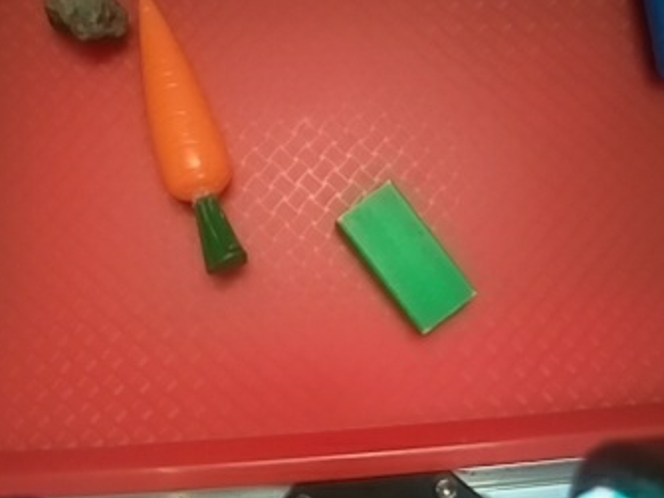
What's the distance from my viewpoint to the spot at (318, 266)?
28.9 cm

camera to the tray near (312, 455) distance pls
26.2 cm

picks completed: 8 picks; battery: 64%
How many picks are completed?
8 picks

Quick one: depth of the green block near (407, 258)?
28.1 cm

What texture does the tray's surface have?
A raised basket-weave pattern

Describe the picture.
A close view looks down on a red tray holding an orange toy carrot, a green rectangular block and a rough greyish lump at the top edge.

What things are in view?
A toy carrot, a green block, a grey-brown rocky lump and part of something blue are on or around a red tray.

